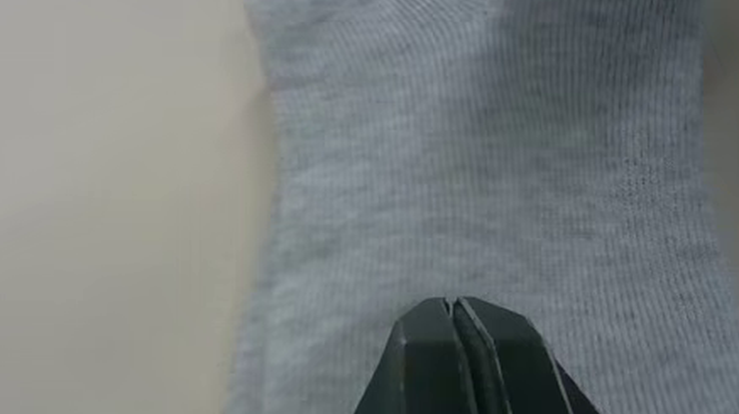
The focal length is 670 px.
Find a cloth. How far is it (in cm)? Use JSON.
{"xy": [486, 78], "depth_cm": 11.2}
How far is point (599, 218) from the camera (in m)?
0.10
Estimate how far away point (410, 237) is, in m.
0.10
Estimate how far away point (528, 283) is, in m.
0.10
